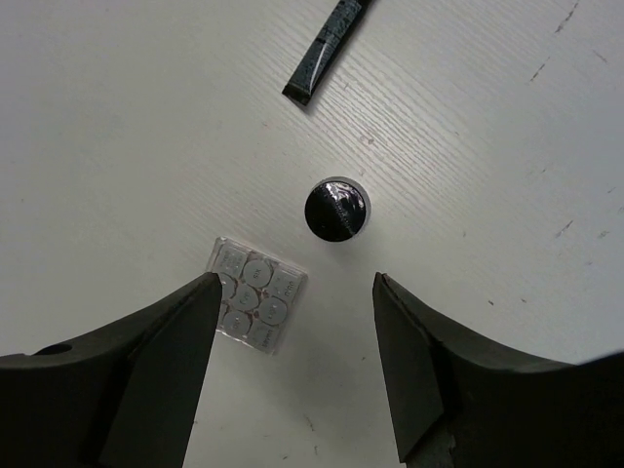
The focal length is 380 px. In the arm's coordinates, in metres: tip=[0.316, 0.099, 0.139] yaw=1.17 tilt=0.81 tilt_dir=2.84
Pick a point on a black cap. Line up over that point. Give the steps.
Black cap: pixel (336, 205)
Going straight down, the gripper lands at: (322, 249)
Error right in the image ≈ 0.013 m
Error up in the image ≈ 0.031 m
Image right, in the arm's axes = (cos(yaw), sin(yaw)) = (cos(1.17), sin(1.17)) = (0.390, 0.921)
Image up, in the arm's axes = (-sin(yaw), cos(yaw)) = (-0.921, 0.390)
Move = error right × image right + error up × image up = 0.013 × (0.390, 0.921) + 0.031 × (-0.921, 0.390) = (-0.023, 0.024) m
Goal = tip + move = (0.316, 0.099) + (-0.023, 0.024) = (0.293, 0.123) m
Length of the move = √((-0.023)² + 0.024²) = 0.033 m
Lined up before the move (within 0.02 m)? 0.033 ≥ 0.02, so no
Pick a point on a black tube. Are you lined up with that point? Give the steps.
Black tube: pixel (319, 53)
Going straight down, the gripper lands at: (322, 249)
Error right in the image ≈ -0.002 m
Error up in the image ≈ 0.128 m
Image right, in the arm's axes = (cos(yaw), sin(yaw)) = (cos(1.17), sin(1.17)) = (0.390, 0.921)
Image up, in the arm's axes = (-sin(yaw), cos(yaw)) = (-0.921, 0.390)
Move = error right × image right + error up × image up = -0.002 × (0.390, 0.921) + 0.128 × (-0.921, 0.390) = (-0.119, 0.048) m
Goal = tip + move = (0.316, 0.099) + (-0.119, 0.048) = (0.197, 0.147) m
Length of the move = √((-0.119)² + 0.048²) = 0.128 m
Lined up (within 0.02 m)? 0.128 ≥ 0.02, so no
